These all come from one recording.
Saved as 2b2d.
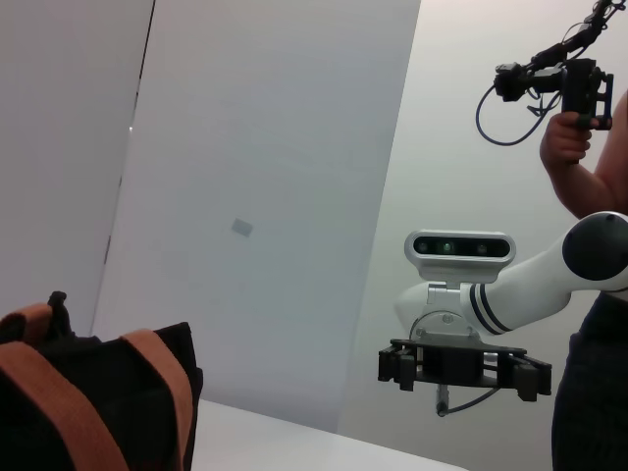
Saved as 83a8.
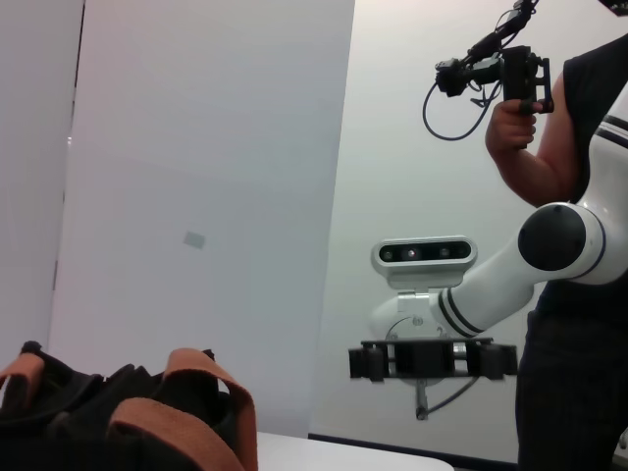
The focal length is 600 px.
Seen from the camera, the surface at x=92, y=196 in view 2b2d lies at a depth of 33.9 inches.
